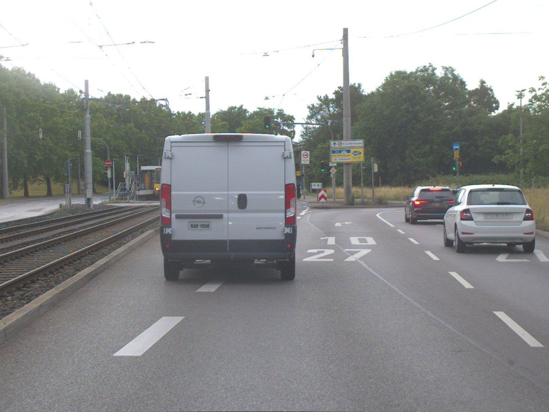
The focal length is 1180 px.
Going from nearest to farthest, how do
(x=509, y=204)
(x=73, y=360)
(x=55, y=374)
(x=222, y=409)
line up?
(x=222, y=409) < (x=55, y=374) < (x=73, y=360) < (x=509, y=204)

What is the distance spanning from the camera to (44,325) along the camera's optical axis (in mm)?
11807

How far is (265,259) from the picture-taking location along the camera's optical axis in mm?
16968

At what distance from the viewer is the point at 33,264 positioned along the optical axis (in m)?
21.4

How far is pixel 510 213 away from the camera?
24045 millimetres

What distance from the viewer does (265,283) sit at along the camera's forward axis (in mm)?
16412

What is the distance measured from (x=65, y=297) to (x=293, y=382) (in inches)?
249

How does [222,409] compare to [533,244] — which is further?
[533,244]

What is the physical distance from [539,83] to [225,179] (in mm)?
37060

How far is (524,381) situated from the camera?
863 cm

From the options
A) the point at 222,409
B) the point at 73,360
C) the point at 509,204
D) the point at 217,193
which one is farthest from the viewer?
the point at 509,204

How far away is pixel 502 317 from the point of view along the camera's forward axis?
12.5 m

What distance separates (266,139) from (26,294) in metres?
4.10

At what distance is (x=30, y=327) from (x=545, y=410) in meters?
5.74

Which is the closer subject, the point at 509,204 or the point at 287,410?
the point at 287,410

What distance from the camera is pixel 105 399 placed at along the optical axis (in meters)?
7.89

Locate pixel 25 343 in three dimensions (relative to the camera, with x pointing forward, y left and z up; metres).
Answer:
(10.37, 2.20, -1.21)

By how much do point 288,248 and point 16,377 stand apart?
8.32m

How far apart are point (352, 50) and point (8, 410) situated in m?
72.9

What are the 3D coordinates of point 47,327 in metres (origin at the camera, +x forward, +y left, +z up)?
(11.47, 2.22, -1.18)

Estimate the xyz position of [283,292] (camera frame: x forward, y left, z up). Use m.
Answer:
(15.04, -0.12, -1.09)

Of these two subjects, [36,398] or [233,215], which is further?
[233,215]

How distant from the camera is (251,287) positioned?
51.2 ft
